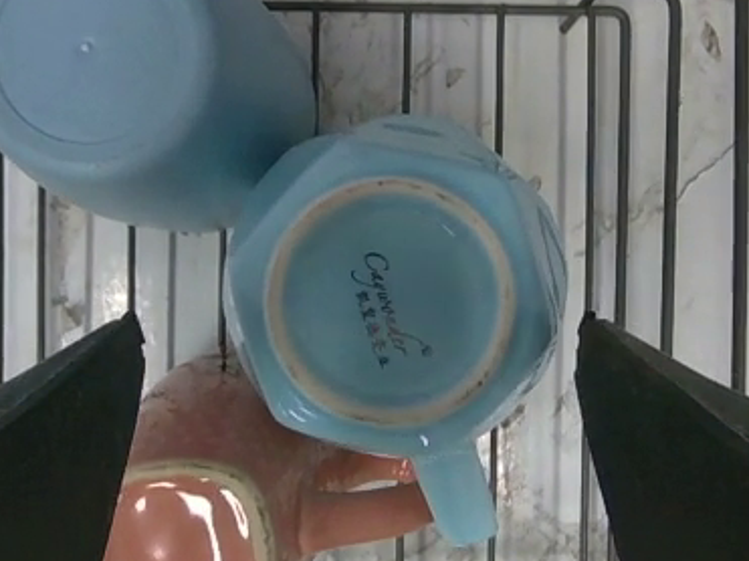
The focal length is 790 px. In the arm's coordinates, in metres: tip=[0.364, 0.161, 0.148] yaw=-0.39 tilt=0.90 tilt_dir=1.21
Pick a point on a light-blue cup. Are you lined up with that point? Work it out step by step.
Light-blue cup: at (396, 277)
Going straight down, the gripper lands at: (357, 339)
Offset right in the picture ≈ 0.007 m
Offset up in the picture ≈ 0.012 m
Picture right, in the arm's axes = (cos(yaw), sin(yaw)) = (cos(-0.39), sin(-0.39)) = (0.925, -0.380)
Picture up, in the arm's axes = (-sin(yaw), cos(yaw)) = (0.380, 0.925)
Move = offset right × picture right + offset up × picture up = 0.007 × (0.925, -0.380) + 0.012 × (0.380, 0.925) = (0.011, 0.008) m
New position = tip + move = (0.364, 0.161) + (0.011, 0.008) = (0.375, 0.169) m
Distance to move = √(0.011² + 0.008²) = 0.014 m
Lined up (within 0.02 m)? 0.014 < 0.02, so yes
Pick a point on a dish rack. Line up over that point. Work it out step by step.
Dish rack: at (584, 15)
Going straight down, the gripper lands at: (357, 339)
Offset right in the picture ≈ 0.076 m
Offset up in the picture ≈ 0.102 m
Picture right, in the arm's axes = (cos(yaw), sin(yaw)) = (cos(-0.39), sin(-0.39)) = (0.925, -0.380)
Picture up, in the arm's axes = (-sin(yaw), cos(yaw)) = (0.380, 0.925)
Move = offset right × picture right + offset up × picture up = 0.076 × (0.925, -0.380) + 0.102 × (0.380, 0.925) = (0.109, 0.065) m
New position = tip + move = (0.364, 0.161) + (0.109, 0.065) = (0.473, 0.226) m
Distance to move = √(0.109² + 0.065²) = 0.127 m
Lined up already (within 0.02 m)? 0.127 ≥ 0.02, so no
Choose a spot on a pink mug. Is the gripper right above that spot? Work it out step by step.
Pink mug: at (231, 501)
Going straight down, the gripper lands at: (357, 339)
Offset right in the picture ≈ -0.029 m
Offset up in the picture ≈ -0.037 m
Picture right, in the arm's axes = (cos(yaw), sin(yaw)) = (cos(-0.39), sin(-0.39)) = (0.925, -0.380)
Picture up, in the arm's axes = (-sin(yaw), cos(yaw)) = (0.380, 0.925)
Move = offset right × picture right + offset up × picture up = -0.029 × (0.925, -0.380) + (-0.037) × (0.380, 0.925) = (-0.041, -0.023) m
New position = tip + move = (0.364, 0.161) + (-0.041, -0.023) = (0.323, 0.138) m
Distance to move = √((-0.041)² + (-0.023)²) = 0.047 m
Lined up (within 0.02 m)? 0.047 ≥ 0.02, so no
